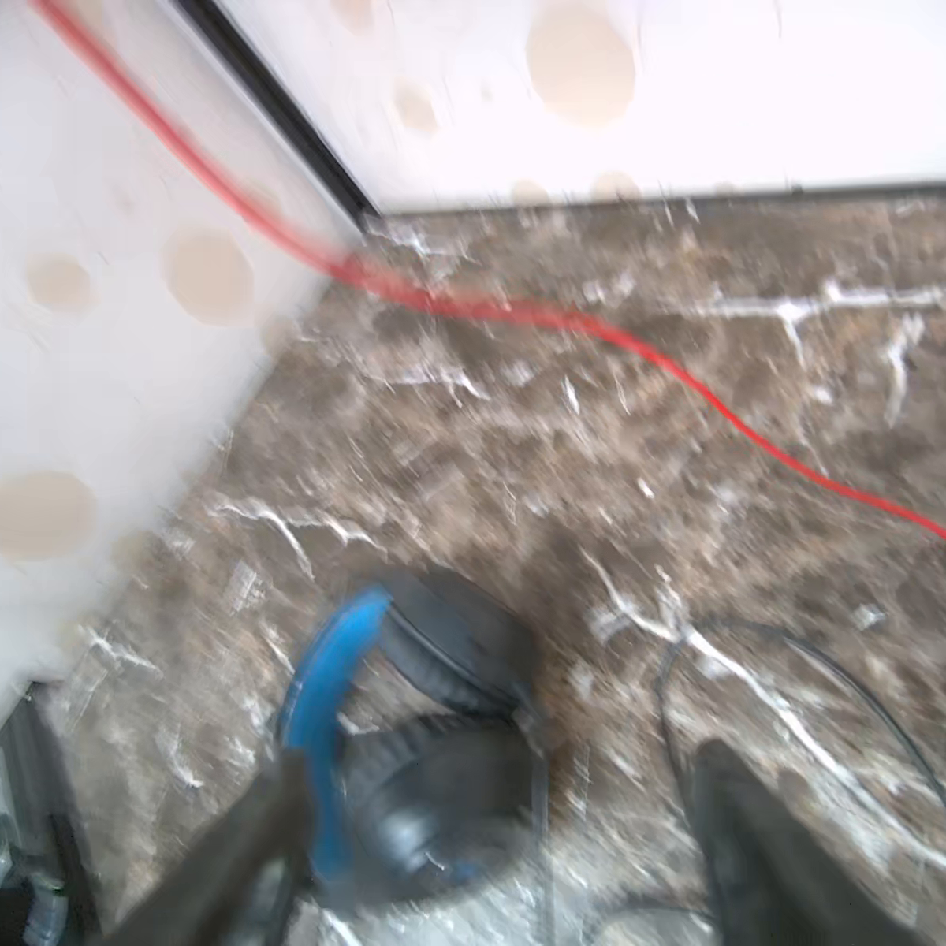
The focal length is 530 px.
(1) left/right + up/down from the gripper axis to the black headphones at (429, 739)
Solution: 3.3 centimetres to the left / 12.9 centimetres down.
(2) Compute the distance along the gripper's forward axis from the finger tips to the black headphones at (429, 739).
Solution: Approx. 10.5 centimetres.
